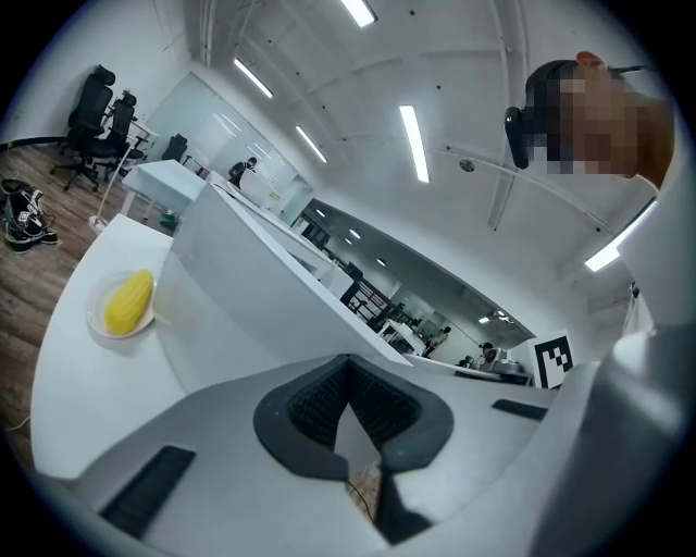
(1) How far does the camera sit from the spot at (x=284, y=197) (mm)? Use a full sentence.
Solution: Looking through the camera, the spot at (x=284, y=197) is about 4896 mm away.
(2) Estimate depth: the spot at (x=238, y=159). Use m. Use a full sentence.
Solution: The spot at (x=238, y=159) sits 3.371 m from the camera.
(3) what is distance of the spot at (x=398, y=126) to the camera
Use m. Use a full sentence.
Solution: The depth of the spot at (x=398, y=126) is 2.383 m.
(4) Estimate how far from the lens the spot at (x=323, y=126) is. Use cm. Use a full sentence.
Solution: The camera is separated from the spot at (x=323, y=126) by 346.3 cm.
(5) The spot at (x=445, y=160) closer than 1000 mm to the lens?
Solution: no
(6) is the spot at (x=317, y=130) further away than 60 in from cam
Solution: yes
